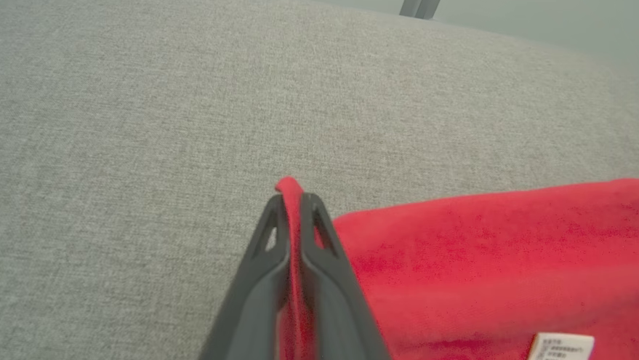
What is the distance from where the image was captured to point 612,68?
35.0 cm

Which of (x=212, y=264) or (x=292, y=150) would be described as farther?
(x=292, y=150)

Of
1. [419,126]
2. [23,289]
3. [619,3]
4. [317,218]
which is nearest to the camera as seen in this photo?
[317,218]

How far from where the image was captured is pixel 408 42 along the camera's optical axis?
30.0 cm

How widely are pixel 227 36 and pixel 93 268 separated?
189 mm

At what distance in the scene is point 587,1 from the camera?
2.214 ft

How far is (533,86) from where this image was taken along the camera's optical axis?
284 millimetres

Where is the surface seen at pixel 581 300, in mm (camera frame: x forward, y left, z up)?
(142, -101, -47)

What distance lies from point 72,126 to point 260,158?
0.324ft

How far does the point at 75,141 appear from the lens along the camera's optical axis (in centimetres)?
16.4

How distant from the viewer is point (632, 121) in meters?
0.274

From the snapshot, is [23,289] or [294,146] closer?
[23,289]

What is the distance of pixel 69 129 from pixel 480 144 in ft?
0.744

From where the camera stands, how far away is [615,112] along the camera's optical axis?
0.280 m

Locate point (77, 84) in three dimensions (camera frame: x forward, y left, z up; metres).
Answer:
(0.190, 0.138, 0.055)

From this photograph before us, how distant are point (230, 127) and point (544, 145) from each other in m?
0.191

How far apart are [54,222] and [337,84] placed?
0.175 metres

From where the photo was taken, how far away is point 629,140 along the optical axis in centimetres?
25.4

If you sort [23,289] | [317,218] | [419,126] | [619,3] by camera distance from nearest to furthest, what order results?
[317,218] → [23,289] → [419,126] → [619,3]

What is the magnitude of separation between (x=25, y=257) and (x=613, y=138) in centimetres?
34.2

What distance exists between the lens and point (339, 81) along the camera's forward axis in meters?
0.236

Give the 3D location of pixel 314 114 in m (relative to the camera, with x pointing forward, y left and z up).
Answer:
(0.208, 0.002, 0.039)

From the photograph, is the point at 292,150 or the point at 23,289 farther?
the point at 292,150
